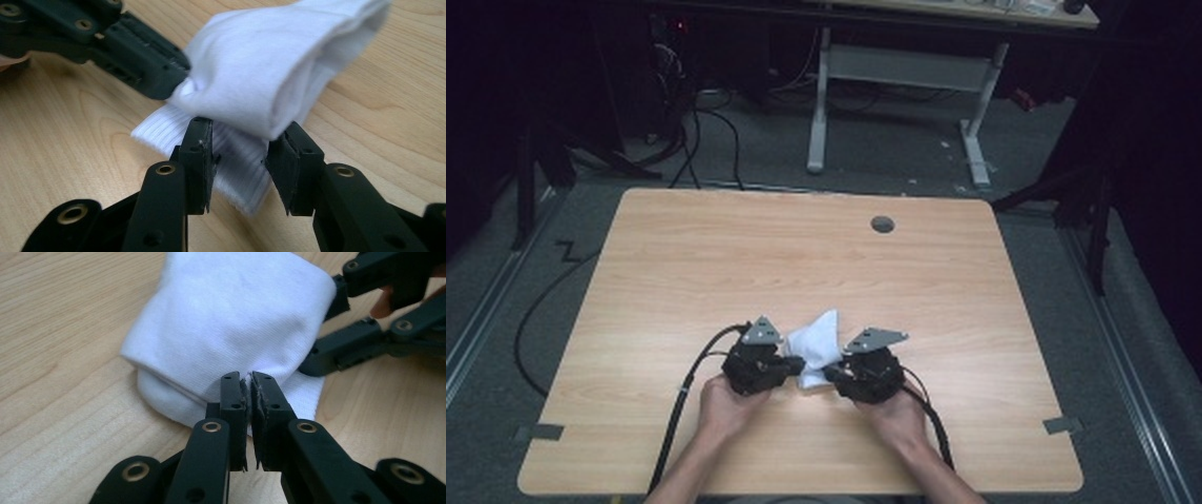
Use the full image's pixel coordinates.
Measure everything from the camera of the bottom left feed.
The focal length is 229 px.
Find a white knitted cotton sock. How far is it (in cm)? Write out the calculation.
Pixel: (231, 319)
Opposite edges: (124, 339), (314, 339)
Apparent size = 314 - 124 = 190 px
True size: about 7.9 cm
Distance from the camera = focal length * true size / apparent size = 229 * 7.9 / 190 = 9.5 cm
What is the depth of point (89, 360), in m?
0.12
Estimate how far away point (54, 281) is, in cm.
14.5
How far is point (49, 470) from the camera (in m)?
0.09
